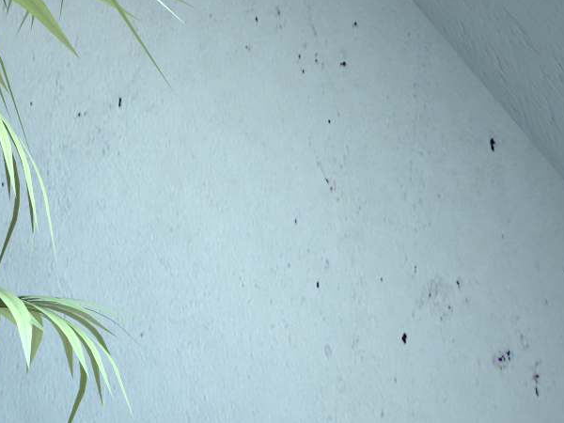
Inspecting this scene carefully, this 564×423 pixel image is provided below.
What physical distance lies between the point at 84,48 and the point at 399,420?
0.84 metres

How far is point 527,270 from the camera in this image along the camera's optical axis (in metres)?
1.48

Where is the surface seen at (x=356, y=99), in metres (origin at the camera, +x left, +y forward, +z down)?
(-0.13, 1.46, -0.20)

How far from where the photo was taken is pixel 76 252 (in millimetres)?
1399

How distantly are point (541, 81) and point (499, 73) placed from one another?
4.4 inches

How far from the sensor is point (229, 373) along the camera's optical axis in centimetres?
142

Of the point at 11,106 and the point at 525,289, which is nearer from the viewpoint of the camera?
the point at 11,106

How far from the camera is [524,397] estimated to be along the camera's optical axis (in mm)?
1477

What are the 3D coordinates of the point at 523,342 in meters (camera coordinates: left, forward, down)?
(-0.42, 1.48, 0.23)

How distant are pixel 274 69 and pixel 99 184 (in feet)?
1.19

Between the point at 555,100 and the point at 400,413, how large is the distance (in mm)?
579

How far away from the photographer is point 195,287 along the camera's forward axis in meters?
1.42

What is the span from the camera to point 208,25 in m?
1.43

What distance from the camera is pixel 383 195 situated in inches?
57.5

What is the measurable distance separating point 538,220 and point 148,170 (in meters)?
0.68

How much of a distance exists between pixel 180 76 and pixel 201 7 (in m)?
0.13

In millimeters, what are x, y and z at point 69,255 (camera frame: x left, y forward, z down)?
(361, 1397, 74)

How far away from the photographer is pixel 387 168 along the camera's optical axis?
1462mm

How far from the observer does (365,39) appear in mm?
1462
